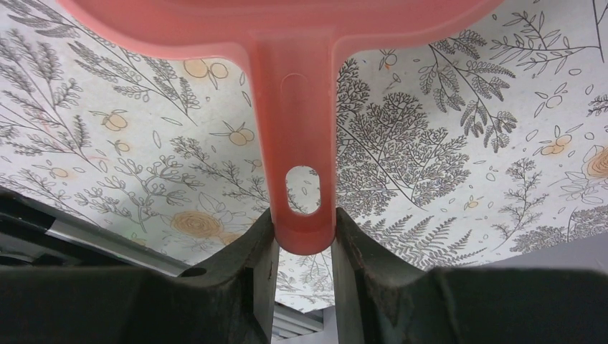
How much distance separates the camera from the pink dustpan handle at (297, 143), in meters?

0.102 m

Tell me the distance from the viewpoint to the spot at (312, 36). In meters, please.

0.086 m

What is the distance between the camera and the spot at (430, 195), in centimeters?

22.7 cm

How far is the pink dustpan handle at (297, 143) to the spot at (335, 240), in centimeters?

4.1 cm

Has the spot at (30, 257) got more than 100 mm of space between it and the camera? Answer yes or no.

yes

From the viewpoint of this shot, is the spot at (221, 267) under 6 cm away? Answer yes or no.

no

